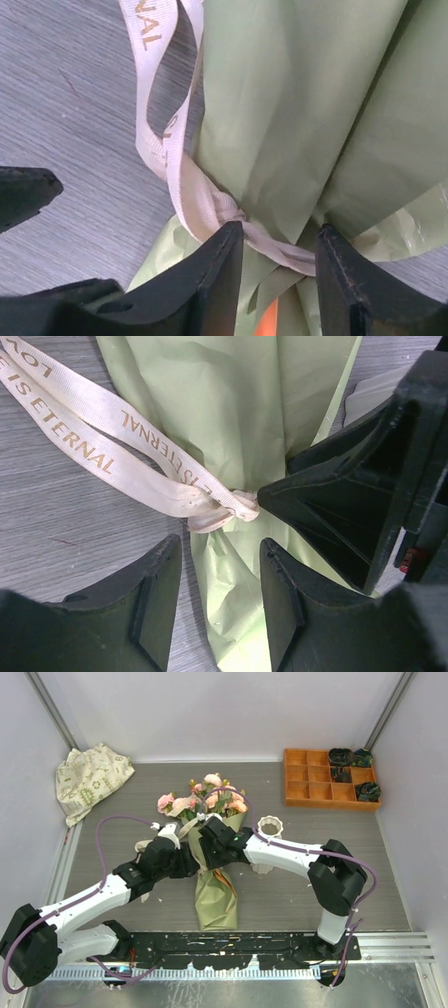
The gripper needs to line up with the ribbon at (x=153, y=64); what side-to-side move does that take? Maybe 5.6 cm left.
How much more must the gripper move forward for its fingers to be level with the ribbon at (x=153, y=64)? Roughly 7.7 cm.
